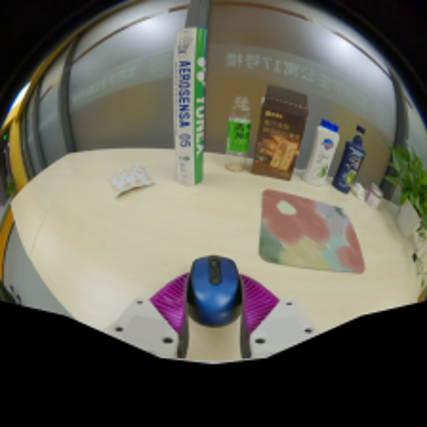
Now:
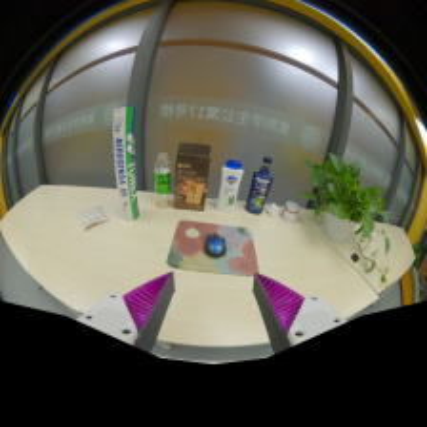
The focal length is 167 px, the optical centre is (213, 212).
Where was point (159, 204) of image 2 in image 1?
[229, 168]
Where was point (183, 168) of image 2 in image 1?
[273, 118]
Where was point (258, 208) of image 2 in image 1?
[347, 186]
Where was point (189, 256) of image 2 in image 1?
[291, 243]
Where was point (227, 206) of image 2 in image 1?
[318, 178]
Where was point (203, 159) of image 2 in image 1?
[298, 109]
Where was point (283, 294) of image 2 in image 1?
on the gripper
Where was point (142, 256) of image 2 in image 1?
[215, 241]
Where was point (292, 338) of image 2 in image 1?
on the gripper
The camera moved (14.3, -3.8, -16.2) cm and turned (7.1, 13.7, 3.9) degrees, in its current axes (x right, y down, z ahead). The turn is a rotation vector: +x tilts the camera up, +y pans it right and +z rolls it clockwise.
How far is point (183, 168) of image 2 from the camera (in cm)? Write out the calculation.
Match in image 1: (273, 118)
Lens distortion: too large to triangulate
Depth by eye ≈ 55.0 cm
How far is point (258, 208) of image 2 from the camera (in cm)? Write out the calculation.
Match in image 1: (347, 186)
Lens distortion: too large to triangulate
Depth by eye ≈ 66.4 cm
